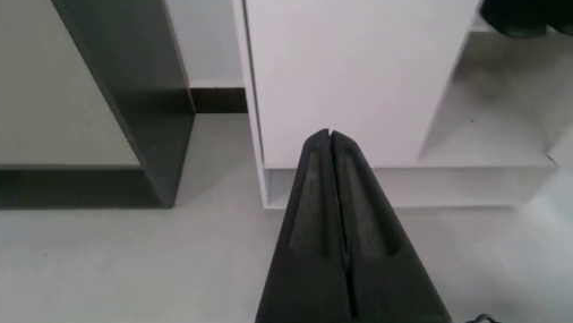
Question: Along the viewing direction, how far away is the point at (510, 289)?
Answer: The depth is 55.2cm.

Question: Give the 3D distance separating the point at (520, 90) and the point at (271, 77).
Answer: Straight line: 45.9cm.

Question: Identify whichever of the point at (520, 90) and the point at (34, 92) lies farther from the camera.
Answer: That's the point at (520, 90).

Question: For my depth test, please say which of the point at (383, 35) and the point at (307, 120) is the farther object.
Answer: The point at (307, 120) is further.

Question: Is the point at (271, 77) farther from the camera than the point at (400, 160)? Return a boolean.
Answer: false

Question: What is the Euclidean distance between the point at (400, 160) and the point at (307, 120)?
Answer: 16.2cm

